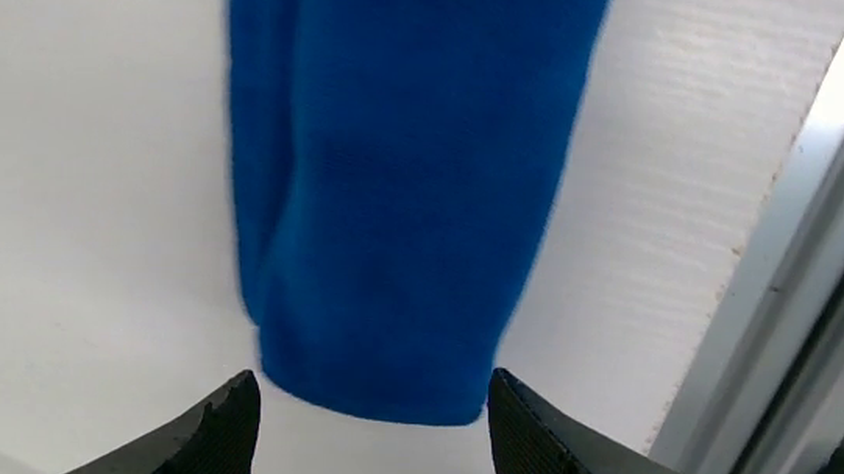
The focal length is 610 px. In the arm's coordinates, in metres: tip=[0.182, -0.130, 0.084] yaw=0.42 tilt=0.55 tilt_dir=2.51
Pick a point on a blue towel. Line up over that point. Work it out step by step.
Blue towel: pixel (409, 63)
Where the gripper would land: (421, 299)
Offset right in the picture ≈ -0.004 m
Offset up in the picture ≈ 0.072 m
Picture right, in the arm's axes = (cos(yaw), sin(yaw)) = (cos(0.42), sin(0.42)) = (0.913, 0.408)
Picture up, in the arm's axes = (-sin(yaw), cos(yaw)) = (-0.408, 0.913)
Move = offset right · picture right + offset up · picture up = -0.004 · (0.913, 0.408) + 0.072 · (-0.408, 0.913) = (-0.033, 0.064) m
Target = tip + move = (0.182, -0.130) + (-0.033, 0.064) = (0.149, -0.066) m
Distance to move = √((-0.033)² + 0.064²) = 0.072 m
Lined up already (within 0.02 m)? 0.072 ≥ 0.02, so no
